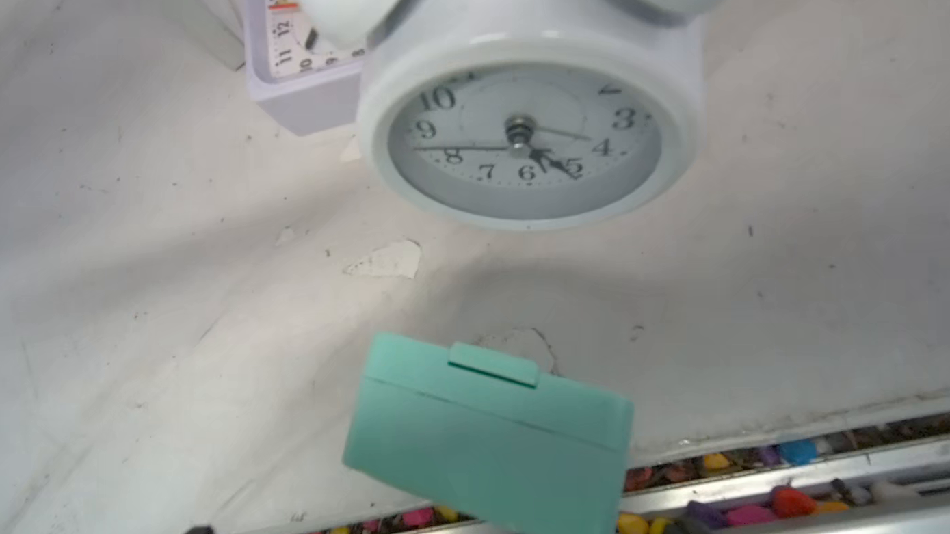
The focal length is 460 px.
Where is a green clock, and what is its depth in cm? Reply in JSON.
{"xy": [489, 447], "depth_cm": 10.9}
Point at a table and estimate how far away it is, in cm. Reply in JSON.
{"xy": [75, 242], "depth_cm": 24.2}
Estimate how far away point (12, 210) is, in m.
0.259
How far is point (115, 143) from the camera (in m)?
0.239
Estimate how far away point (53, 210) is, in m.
0.249
